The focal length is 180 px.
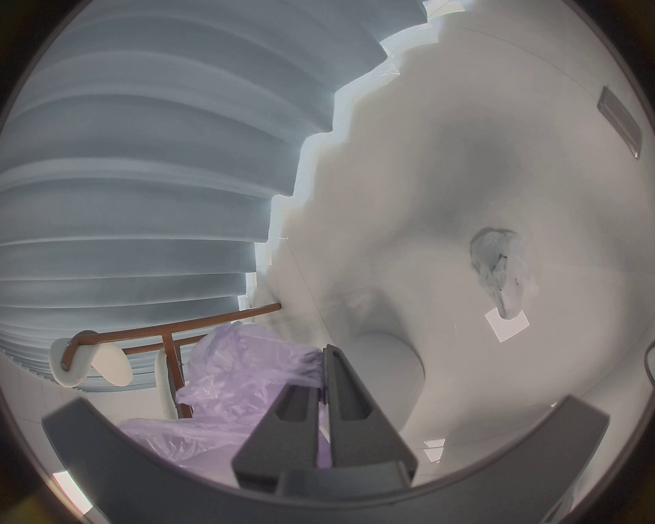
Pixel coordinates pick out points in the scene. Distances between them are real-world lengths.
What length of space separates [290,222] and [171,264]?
0.442 m

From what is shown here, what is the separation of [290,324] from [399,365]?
0.409 m

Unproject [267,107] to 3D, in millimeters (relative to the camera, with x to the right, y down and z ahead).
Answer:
(-129, -340, 298)

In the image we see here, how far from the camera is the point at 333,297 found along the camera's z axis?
43.5cm

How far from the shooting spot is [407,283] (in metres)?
0.302

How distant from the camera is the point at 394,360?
0.832ft

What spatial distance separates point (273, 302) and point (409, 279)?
0.520 metres

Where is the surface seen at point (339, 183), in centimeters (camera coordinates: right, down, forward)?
(3.1, -19.3, 41.1)

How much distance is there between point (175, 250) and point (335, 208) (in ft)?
1.794

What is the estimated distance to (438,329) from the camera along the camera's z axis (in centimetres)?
26.0

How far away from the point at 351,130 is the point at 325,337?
0.543m

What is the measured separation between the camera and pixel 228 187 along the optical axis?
0.446 meters

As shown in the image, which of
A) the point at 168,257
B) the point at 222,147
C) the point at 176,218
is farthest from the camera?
the point at 168,257

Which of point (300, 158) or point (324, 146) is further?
point (300, 158)

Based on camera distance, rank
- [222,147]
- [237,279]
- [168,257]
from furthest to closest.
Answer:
1. [237,279]
2. [168,257]
3. [222,147]

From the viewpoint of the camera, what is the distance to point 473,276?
222 millimetres

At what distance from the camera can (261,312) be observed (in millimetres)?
576

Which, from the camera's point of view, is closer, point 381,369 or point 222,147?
point 381,369

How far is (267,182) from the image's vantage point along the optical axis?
0.426m

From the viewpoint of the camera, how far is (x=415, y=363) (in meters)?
0.265

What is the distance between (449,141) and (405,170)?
98 mm

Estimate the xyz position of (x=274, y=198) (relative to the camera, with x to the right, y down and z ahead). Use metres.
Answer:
(-0.198, -0.241, 0.632)

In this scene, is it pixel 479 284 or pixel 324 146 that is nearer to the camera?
pixel 479 284
